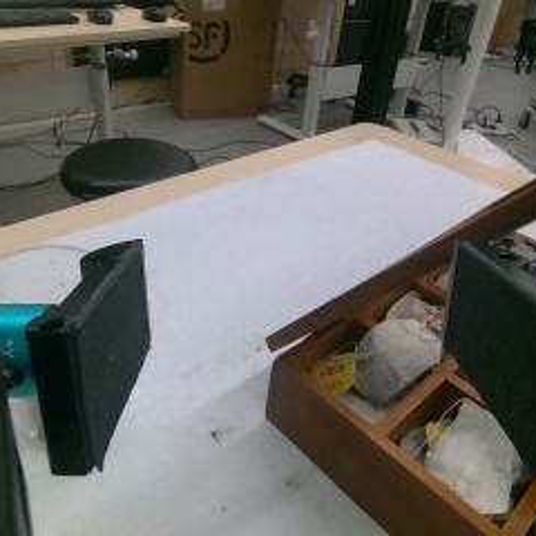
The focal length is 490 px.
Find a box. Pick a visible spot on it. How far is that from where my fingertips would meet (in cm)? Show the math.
Where the fingertips would meet: at (298, 276), depth ≈ 11.2 cm
Box: at (219, 54), depth ≈ 251.3 cm
Ahead = object depth - fingertip depth = 251.3 - 11.2 = 240.1 cm
Right of the fingertips ≈ -19.1 cm
Down from the fingertips ≈ -111.1 cm
Straight-line distance = √(ahead² + right² + down²) = √(240.1² + (-19.1)² + (-111.1)²) = 265.2 cm
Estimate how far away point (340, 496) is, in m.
0.254
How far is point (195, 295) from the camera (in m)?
0.379
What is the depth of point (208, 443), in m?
0.274
